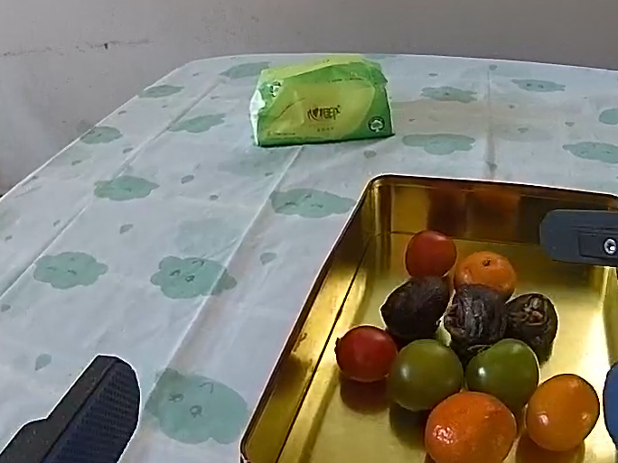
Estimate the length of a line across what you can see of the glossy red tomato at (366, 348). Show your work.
Actual size: about 2.9 cm
Endpoints: (366, 325), (366, 381)
Apparent size = 381 - 325 = 56 px
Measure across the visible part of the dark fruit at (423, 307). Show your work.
Actual size: about 3.7 cm
Endpoints: (382, 318), (447, 302)
Apparent size = sqrt((447 - 382)^2 + (318 - 302)^2) = 67 px
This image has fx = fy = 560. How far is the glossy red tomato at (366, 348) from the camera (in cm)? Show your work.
Distance = focal length * actual size / apparent size = 560 * 2.9 / 56 = 29.0 cm
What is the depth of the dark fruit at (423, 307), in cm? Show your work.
Distance = focal length * actual size / apparent size = 560 * 3.7 / 67 = 30.9 cm
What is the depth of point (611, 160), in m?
0.488
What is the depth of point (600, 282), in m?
0.345
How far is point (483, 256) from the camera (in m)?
0.329
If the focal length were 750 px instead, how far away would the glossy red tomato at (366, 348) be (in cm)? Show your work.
Distance = focal length * actual size / apparent size = 750 * 2.9 / 56 = 38.8 cm
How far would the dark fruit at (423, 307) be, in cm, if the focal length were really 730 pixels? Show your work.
Distance = focal length * actual size / apparent size = 730 * 3.7 / 67 = 40.3 cm
